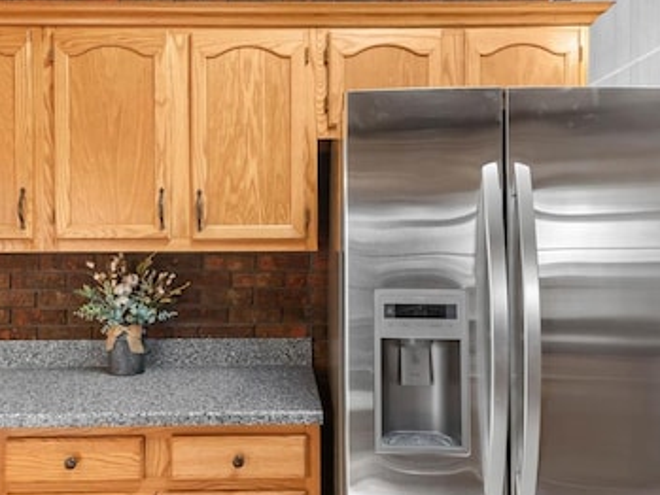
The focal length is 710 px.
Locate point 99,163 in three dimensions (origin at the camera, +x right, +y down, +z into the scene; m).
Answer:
(-0.80, -0.29, 2.38)

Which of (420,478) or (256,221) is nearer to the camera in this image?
(420,478)

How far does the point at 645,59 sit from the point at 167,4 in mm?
2853

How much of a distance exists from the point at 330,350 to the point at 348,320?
65cm

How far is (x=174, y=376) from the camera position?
2466mm

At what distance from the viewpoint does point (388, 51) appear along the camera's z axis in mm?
2471

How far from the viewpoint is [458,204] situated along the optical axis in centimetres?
182

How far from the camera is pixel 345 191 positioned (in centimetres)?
184

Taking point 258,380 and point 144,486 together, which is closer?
point 144,486

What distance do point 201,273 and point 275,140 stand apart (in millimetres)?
624

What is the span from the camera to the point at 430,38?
2479mm

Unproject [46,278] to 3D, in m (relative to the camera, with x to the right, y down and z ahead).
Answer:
(-1.09, 0.12, 2.65)

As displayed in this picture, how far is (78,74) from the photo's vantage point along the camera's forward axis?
93.9 inches

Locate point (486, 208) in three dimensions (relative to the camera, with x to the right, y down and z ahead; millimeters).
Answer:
(386, -95, 1783)

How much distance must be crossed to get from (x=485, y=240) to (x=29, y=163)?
1549mm

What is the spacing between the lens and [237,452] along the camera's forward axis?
2.02m

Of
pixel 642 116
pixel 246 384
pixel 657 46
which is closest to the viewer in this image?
pixel 642 116

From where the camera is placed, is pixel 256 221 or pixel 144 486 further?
pixel 256 221

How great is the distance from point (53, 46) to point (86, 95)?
20 centimetres

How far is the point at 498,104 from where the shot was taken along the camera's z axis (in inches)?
71.7

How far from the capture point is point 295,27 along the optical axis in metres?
2.45

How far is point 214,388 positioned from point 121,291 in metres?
0.51

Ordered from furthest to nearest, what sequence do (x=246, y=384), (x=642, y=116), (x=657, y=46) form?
(x=657, y=46)
(x=246, y=384)
(x=642, y=116)
